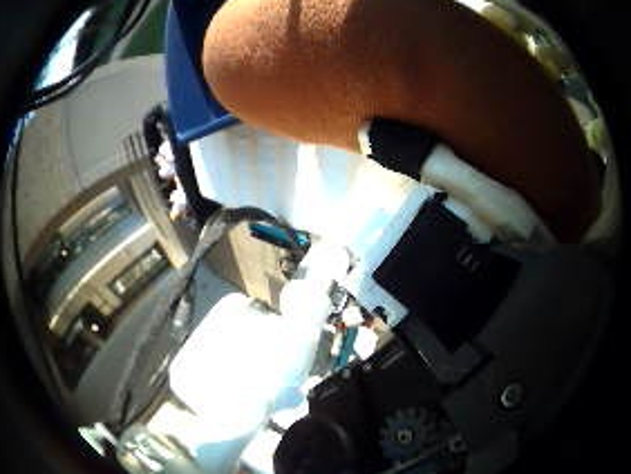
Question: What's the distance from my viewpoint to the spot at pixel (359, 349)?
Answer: 70.5 centimetres

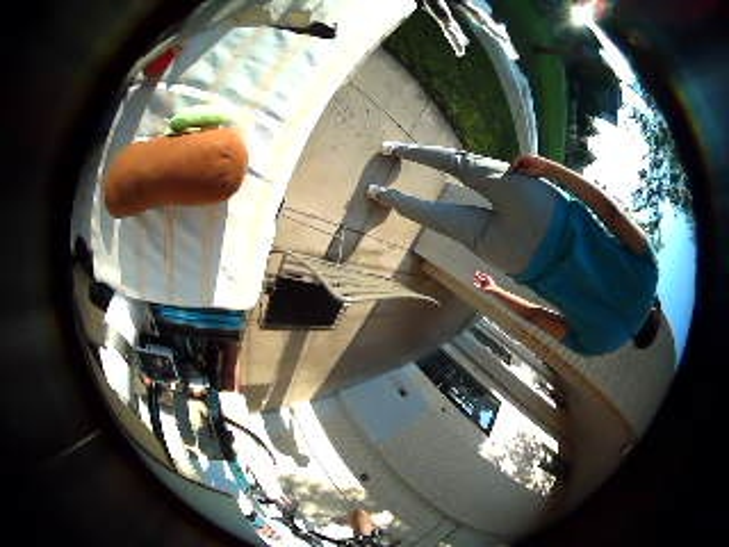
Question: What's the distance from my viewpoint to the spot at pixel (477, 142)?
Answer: 146.7 centimetres

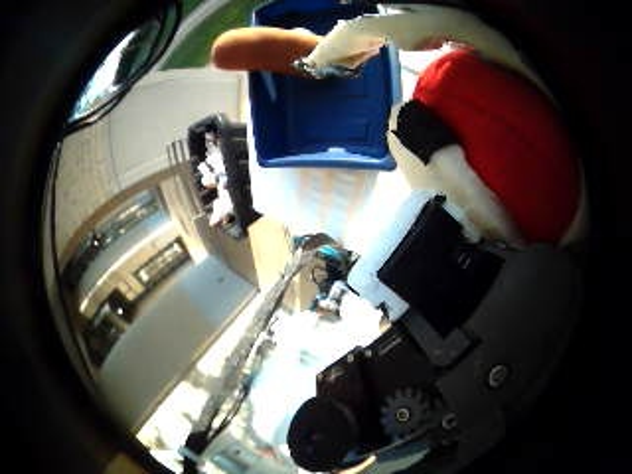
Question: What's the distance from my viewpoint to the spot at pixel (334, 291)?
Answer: 61.9 centimetres

